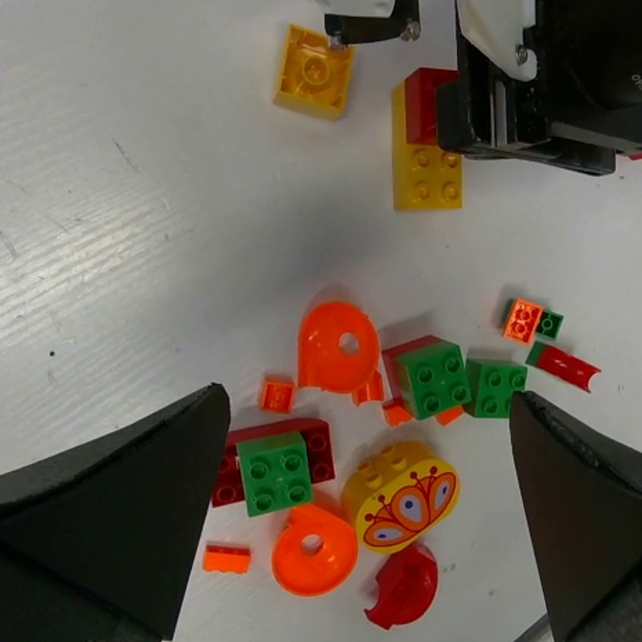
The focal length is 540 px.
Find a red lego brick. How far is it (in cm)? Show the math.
Position in the image: (423, 83)
Edge pixels: (431, 68), (431, 144)
Apparent size = 144 - 68 = 76 px
Actual size ≈ 3.5 cm
Distance = focal length × actual size / apparent size = 540 × 3.5 / 76 = 24.9 cm
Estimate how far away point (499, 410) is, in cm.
31.5
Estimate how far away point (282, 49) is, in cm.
26.4
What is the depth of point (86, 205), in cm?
24.6
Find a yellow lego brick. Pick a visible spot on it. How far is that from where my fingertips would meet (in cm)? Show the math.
Where the fingertips would meet: pixel (367, 399), depth ≈ 14.9 cm
Yellow lego brick: pixel (315, 72), depth ≈ 25.6 cm
Ahead = object depth - fingertip depth = 25.6 - 14.9 = 10.7 cm
Right of the fingertips ≈ -2.9 cm
Down from the fingertips ≈ -14.3 cm
Straight-line distance = √(ahead² + right² + down²) = √(10.7² + (-2.9)² + (-14.3)²) = 18.1 cm
